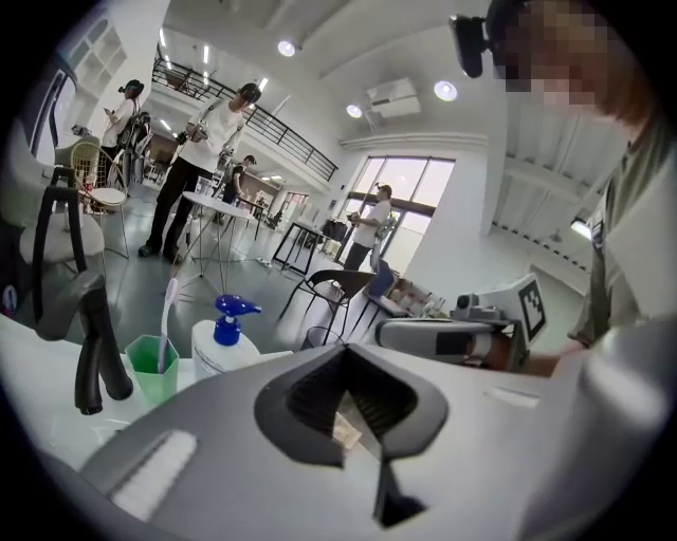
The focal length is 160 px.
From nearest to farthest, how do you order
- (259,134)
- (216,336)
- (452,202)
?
(216,336), (452,202), (259,134)

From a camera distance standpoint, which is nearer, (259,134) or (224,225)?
(224,225)

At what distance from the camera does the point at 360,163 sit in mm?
5139

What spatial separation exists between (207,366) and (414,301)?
3217 mm

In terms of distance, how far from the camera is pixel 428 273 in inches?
125.42

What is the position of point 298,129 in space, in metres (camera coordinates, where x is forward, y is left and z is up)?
(4.235, 1.446, 4.668)

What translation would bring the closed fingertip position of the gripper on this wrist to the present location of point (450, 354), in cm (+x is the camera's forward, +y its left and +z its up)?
(0.2, -8.4, -2.0)

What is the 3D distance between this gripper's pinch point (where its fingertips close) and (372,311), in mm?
2632

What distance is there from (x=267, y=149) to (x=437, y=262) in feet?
19.15

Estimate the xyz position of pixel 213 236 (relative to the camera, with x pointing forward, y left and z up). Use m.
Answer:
(2.010, 1.954, 0.492)

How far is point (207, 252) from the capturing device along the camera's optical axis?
1.53m

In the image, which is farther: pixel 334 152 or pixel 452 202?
pixel 334 152

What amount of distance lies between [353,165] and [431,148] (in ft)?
8.95

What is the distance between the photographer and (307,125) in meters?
4.28

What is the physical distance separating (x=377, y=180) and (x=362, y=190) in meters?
0.63

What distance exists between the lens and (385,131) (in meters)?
4.26

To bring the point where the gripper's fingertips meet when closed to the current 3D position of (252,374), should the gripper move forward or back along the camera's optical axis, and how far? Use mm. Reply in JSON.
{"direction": "back", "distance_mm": 50}

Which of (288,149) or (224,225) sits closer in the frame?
(224,225)

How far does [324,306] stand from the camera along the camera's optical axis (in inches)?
74.26

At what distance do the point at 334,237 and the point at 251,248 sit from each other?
2981 millimetres

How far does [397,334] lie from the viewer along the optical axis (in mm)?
127

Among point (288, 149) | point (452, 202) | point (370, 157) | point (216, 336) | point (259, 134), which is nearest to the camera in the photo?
point (216, 336)

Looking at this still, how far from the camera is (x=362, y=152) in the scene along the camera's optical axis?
518.0 centimetres

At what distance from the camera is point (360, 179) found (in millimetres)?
5419

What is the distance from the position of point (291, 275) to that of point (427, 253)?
2875 mm

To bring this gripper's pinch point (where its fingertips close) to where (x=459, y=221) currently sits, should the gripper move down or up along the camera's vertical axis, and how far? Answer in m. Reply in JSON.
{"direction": "up", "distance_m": 1.090}

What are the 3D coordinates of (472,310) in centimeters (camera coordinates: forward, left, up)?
(15.5, -15.4, -4.9)
